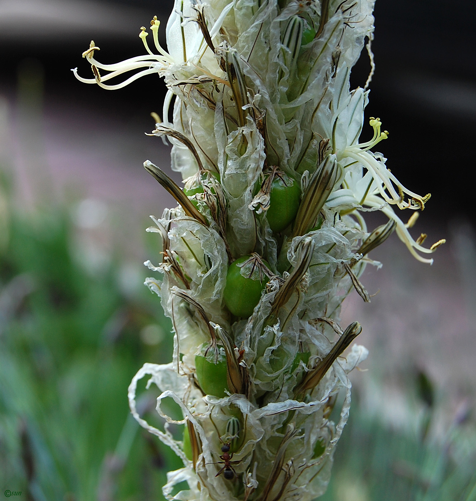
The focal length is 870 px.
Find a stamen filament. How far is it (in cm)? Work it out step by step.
Position in the image: (125, 81)
Edges: (81, 81), (156, 71)
Apparent span = sqrt((156 - 81)^2 + (81 - 71)^2) = 76 px
Real span: about 1.3 cm
Depth = focal length * real span / apparent span = 870 * 1.3 / 76 = 14.9 cm
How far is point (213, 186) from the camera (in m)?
0.14
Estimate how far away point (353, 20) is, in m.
0.14
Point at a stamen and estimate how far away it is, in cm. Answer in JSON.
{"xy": [156, 39], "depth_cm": 14.0}
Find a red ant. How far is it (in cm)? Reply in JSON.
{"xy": [227, 463], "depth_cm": 14.7}
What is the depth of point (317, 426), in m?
0.15
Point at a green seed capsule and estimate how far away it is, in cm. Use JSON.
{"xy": [243, 288], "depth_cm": 13.9}
